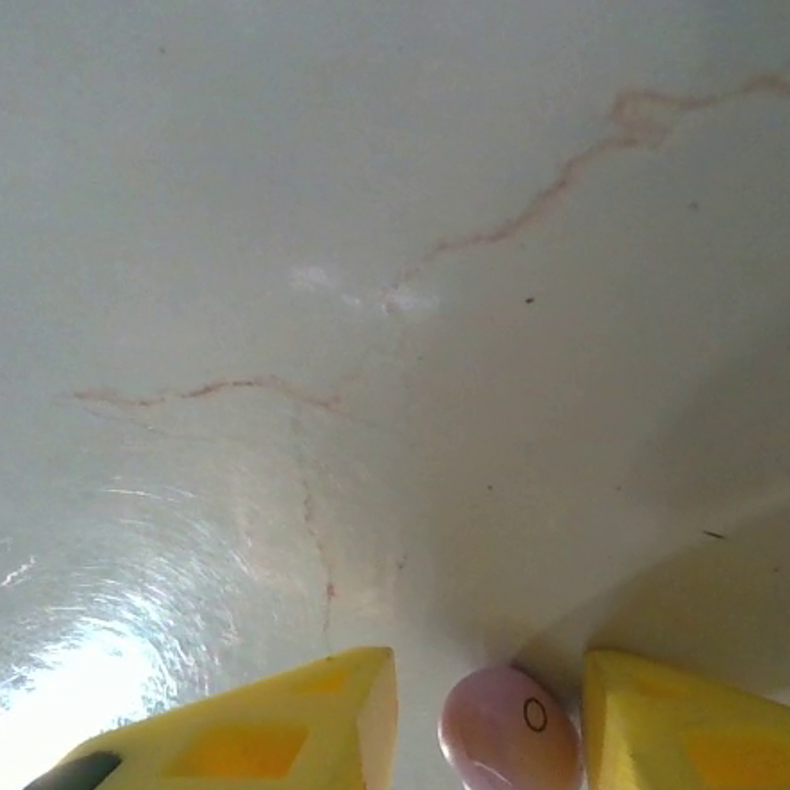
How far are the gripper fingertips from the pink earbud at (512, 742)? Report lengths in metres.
Close to 0.009 metres.

